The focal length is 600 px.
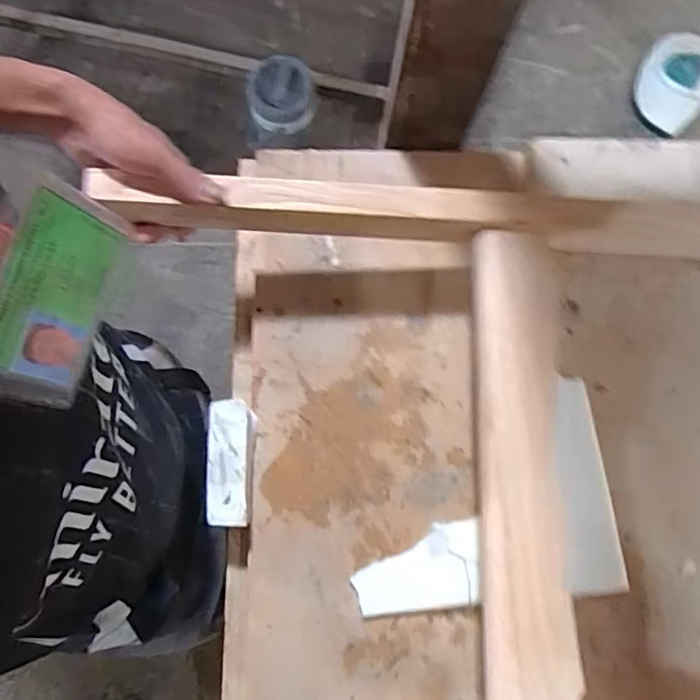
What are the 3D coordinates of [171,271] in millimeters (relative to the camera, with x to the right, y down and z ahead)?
(-467, -202, 1558)

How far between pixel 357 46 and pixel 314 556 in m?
1.589

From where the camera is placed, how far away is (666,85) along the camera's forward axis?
5.703 feet

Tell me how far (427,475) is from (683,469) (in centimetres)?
26.4

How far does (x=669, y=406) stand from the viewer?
64.0 cm

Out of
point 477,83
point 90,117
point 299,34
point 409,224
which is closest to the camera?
point 90,117

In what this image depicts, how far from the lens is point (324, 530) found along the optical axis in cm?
60.6

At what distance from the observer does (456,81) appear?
0.661 m

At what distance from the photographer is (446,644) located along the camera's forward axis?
23.05 inches

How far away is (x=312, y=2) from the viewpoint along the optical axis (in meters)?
1.760

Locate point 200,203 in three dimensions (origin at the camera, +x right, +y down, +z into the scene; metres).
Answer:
(-0.132, -0.127, 0.530)

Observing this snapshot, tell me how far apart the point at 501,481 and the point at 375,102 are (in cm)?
138.5

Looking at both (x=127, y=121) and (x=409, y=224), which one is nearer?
(x=127, y=121)

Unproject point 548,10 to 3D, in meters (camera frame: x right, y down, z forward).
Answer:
(0.572, -0.974, 1.810)

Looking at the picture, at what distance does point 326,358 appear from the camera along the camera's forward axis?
64.6 centimetres

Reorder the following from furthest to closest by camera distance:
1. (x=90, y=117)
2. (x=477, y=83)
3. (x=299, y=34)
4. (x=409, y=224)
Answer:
(x=299, y=34), (x=477, y=83), (x=409, y=224), (x=90, y=117)

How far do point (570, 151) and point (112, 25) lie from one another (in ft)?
4.748

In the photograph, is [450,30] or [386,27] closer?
[450,30]

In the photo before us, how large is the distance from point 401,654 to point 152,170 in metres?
0.510

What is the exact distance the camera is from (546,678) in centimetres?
48.4

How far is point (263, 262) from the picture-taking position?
0.715 metres

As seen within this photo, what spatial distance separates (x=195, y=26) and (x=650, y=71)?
131.5 cm

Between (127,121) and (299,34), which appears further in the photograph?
(299,34)
